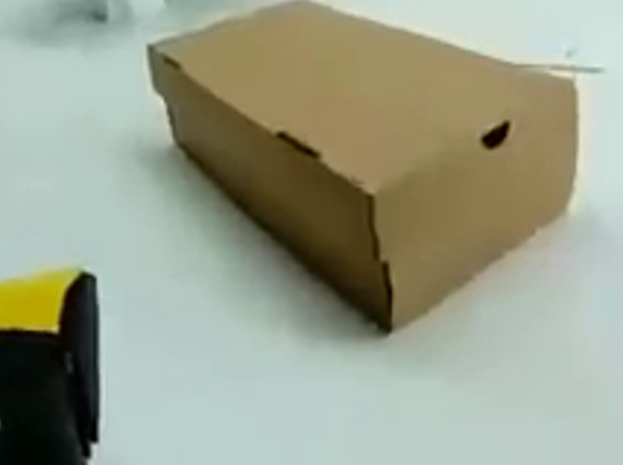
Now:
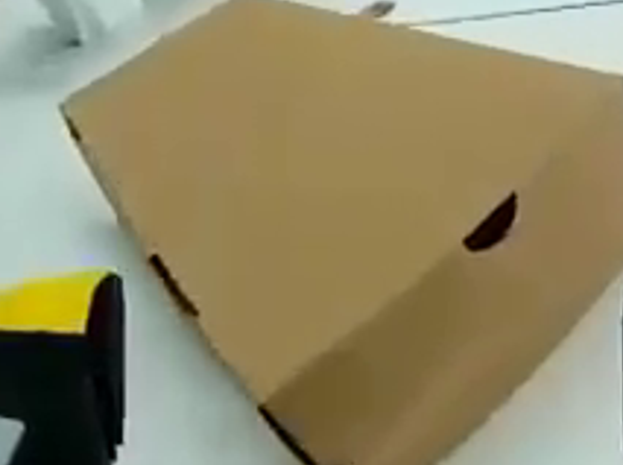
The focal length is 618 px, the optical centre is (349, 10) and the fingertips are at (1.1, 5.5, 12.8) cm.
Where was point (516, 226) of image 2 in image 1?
[502, 146]
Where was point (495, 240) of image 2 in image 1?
[495, 145]
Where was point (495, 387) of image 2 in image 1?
[460, 270]
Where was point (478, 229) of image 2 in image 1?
[488, 134]
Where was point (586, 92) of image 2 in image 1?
[551, 87]
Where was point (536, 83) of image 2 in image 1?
[521, 76]
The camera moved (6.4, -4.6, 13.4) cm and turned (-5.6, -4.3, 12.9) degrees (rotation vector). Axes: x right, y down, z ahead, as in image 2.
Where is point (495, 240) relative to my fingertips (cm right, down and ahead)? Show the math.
In image 1: (495, 145)
Lens distortion: large, but it has little effect on this depth
With the camera's turn undone = (495, 145) rotated by (5.6, 4.3, -12.9) degrees = (562, 44)
Shift in y = 44 - 240 = -196 px
Pixels from centre = 44 - 10 = 34 px
Depth = (focal length * move down - pixels from centre * move ahead) / shift = (618 * (-4.6) - 34 * 13.4) / (-196) = (-2842.8 - 455.6) / (-196) = -3298.4 / (-196) = 16.8 cm
Right of the camera ≈ 4.2 cm
Down from the camera ≈ 6.7 cm
From the fingertips = (right, down, depth) - fingertips = (4.2, 6.7, 16.8) - (1.1, 5.5, 12.8) = (3.1, 1.2, 4.0) cm
Would closing now pinch that exact spot? no
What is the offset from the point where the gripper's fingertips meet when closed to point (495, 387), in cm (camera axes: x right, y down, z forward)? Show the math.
In image 1: (460, 270)
Lens distortion: too large to triangulate
Estimated depth ≈ 17.8 cm
Right of the camera ≈ 5.0 cm
Down from the camera ≈ 12.9 cm
From the fingertips = (right, down, depth) - fingertips = (5.0, 12.9, 17.8) - (1.1, 5.5, 12.8) = (3.9, 7.4, 5.0) cm
Would closing now pinch that exact spot? no
